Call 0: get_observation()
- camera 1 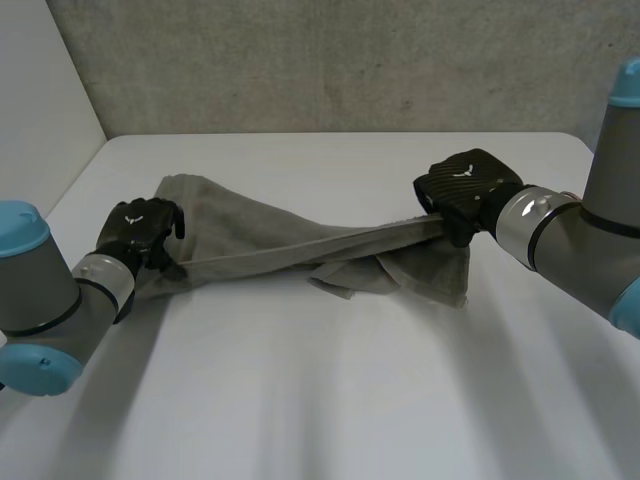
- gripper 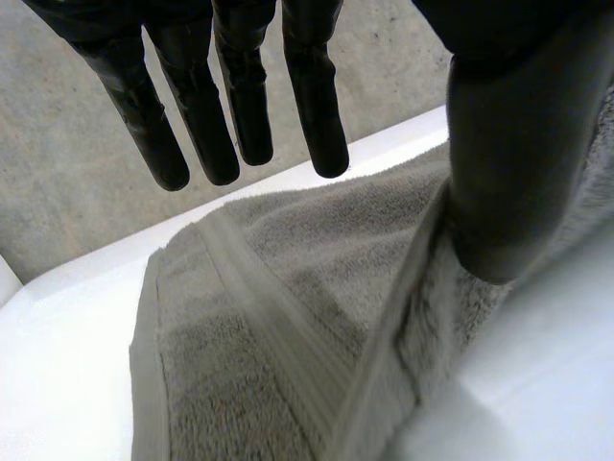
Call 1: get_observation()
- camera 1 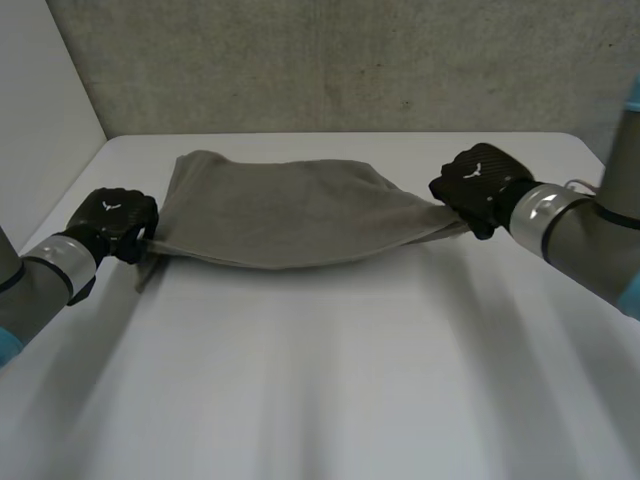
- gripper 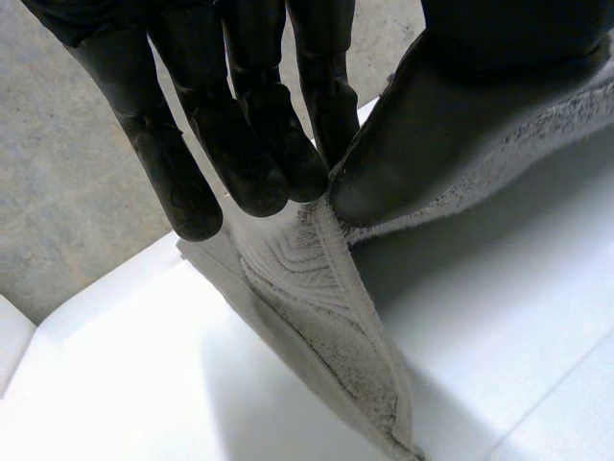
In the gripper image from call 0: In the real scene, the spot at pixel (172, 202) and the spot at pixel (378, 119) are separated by 38.3 cm, point to point.
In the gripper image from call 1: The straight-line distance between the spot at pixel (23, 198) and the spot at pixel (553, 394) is 61.2 cm.
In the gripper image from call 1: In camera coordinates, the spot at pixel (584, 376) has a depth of 13.9 cm.
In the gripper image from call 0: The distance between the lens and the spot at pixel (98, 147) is 55.0 cm.
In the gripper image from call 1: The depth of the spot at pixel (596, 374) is 13.7 cm.
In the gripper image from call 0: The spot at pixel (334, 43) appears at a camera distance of 61.4 cm.
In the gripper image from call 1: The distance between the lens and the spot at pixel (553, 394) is 13.9 cm.
